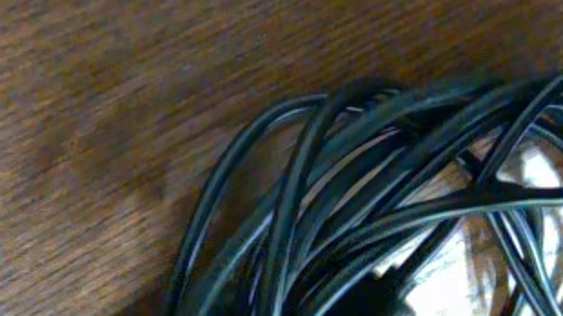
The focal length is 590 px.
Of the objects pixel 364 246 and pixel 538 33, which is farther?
pixel 538 33

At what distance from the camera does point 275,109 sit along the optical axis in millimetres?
106

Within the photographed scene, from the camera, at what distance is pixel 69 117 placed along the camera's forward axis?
0.313ft

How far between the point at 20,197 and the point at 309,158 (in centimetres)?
4.8

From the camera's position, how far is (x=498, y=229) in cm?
13.1

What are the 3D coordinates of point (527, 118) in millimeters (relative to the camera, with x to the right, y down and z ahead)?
(48, -7, 116)

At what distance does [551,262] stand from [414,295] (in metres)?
0.04

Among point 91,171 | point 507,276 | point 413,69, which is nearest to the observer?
point 91,171

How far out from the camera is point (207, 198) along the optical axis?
10.3cm

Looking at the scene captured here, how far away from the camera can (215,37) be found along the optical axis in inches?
4.03

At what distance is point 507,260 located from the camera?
0.13 meters

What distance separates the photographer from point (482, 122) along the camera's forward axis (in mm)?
114

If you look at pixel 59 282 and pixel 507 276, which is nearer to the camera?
pixel 59 282

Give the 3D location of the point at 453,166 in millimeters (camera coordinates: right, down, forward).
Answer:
(36, 2, 123)

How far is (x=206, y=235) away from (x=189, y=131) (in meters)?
0.02

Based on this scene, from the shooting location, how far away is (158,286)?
0.11 metres

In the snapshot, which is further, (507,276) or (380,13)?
(507,276)

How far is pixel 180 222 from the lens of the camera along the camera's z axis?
10.6 centimetres

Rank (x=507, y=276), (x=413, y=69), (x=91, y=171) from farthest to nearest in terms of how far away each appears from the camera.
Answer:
(x=507, y=276), (x=413, y=69), (x=91, y=171)

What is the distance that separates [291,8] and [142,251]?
0.05 metres

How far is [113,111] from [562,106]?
3.52 inches

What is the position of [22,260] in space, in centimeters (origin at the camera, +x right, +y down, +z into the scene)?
(-4.3, 1.7, 9.7)

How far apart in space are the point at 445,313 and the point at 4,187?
0.10 metres
